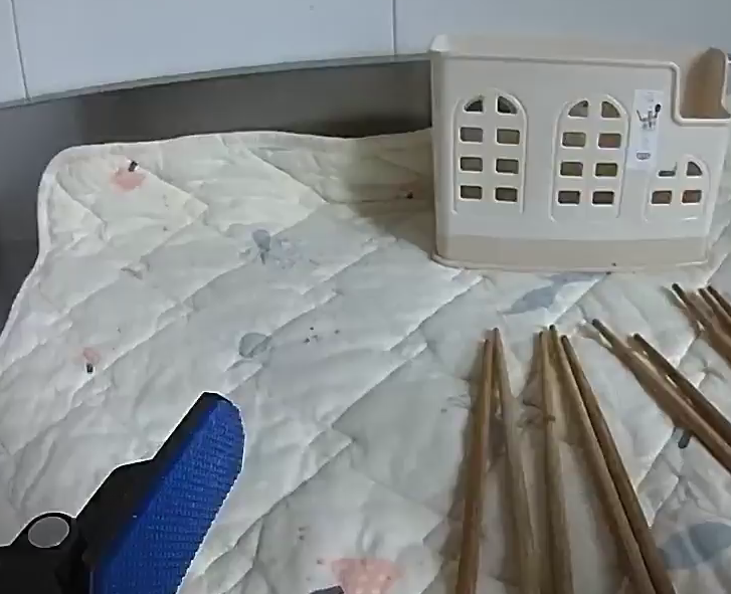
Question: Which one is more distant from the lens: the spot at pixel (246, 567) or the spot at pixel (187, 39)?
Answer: the spot at pixel (187, 39)

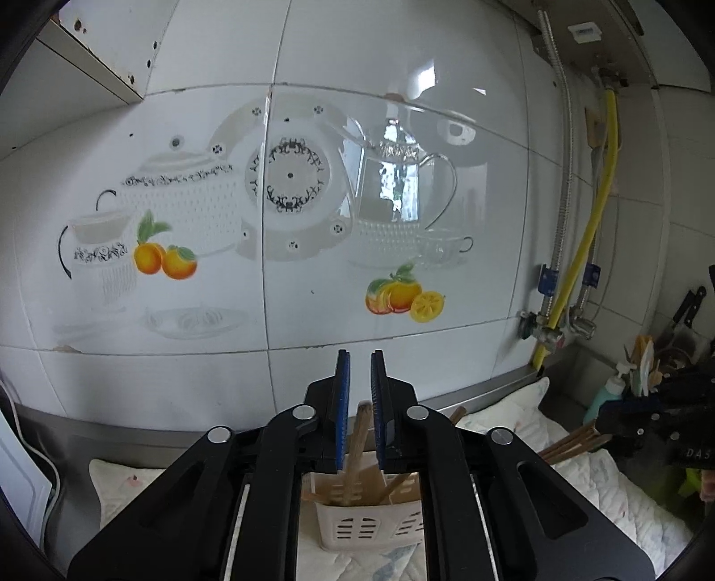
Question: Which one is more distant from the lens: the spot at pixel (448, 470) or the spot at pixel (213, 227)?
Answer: the spot at pixel (213, 227)

